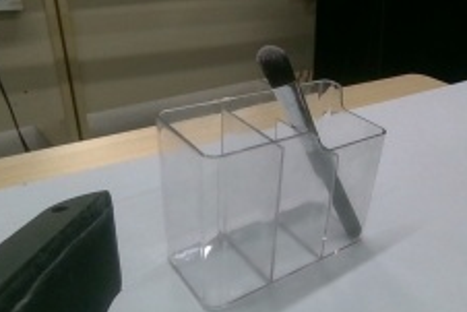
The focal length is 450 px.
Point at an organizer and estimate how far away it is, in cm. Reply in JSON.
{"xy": [269, 201], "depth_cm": 23.8}
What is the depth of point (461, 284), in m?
0.288
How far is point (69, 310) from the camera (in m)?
0.073
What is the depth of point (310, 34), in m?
1.882
